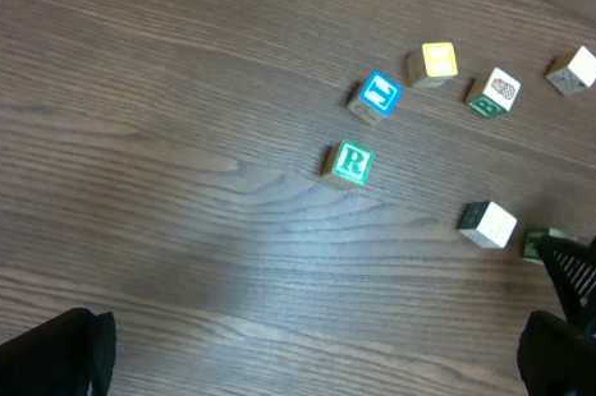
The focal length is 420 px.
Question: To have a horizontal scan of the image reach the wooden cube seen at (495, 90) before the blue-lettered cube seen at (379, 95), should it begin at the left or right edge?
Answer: right

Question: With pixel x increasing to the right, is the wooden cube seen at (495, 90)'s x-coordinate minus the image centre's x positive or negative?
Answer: positive

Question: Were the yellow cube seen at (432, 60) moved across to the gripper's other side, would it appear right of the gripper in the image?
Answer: no

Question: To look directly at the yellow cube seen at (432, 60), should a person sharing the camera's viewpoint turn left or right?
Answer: right

